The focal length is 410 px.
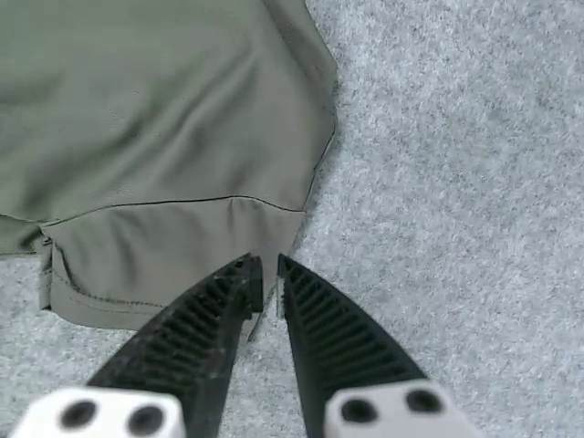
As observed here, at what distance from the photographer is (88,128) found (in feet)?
0.685

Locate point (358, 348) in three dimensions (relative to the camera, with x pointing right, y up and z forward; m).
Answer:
(0.016, -0.030, 0.094)

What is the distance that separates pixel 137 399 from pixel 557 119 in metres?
0.274

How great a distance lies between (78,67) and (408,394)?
20.3 centimetres

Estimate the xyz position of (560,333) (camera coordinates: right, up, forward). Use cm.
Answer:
(19.2, -8.4, 29.1)

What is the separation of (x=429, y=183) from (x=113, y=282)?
0.626 feet

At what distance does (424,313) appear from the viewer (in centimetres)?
27.1

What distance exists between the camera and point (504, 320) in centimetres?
28.2

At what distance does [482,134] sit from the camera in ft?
0.805

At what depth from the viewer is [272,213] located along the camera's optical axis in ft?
0.776

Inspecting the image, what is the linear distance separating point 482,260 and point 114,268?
0.223 metres

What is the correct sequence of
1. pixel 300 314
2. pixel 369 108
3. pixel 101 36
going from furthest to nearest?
pixel 369 108 → pixel 101 36 → pixel 300 314

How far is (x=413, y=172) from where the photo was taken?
244mm

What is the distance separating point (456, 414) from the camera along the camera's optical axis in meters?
0.073

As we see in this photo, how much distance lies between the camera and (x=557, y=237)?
27.1cm

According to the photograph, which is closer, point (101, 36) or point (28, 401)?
point (101, 36)

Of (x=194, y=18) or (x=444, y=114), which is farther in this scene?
(x=444, y=114)

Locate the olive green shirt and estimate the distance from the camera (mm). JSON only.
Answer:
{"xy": [174, 137], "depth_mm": 217}
